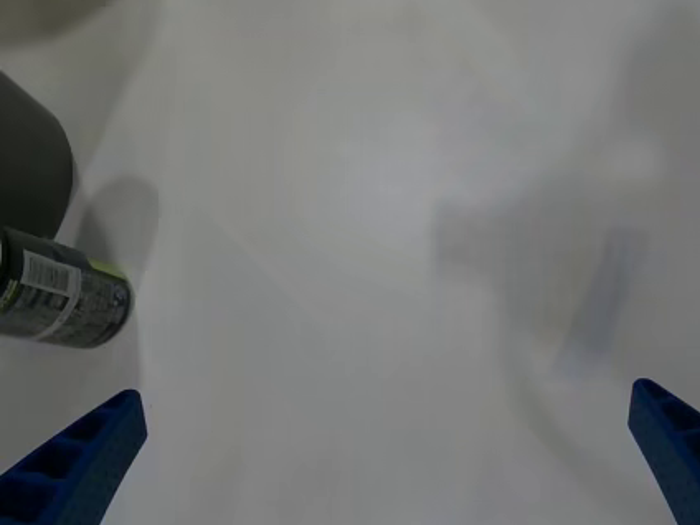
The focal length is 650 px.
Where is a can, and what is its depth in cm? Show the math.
Location: (40, 289)
Endpoints: (53, 342), (70, 247)
Size in pixels = √((70 − 53)² + (342 − 247)²) = 97 px
Real size ≈ 5.0 cm
Depth = focal length × real size ÷ size in pixels = 650 × 5.0 ÷ 97 = 33.5 cm
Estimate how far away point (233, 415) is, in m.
0.350
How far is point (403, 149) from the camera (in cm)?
37.6
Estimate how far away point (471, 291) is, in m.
0.344
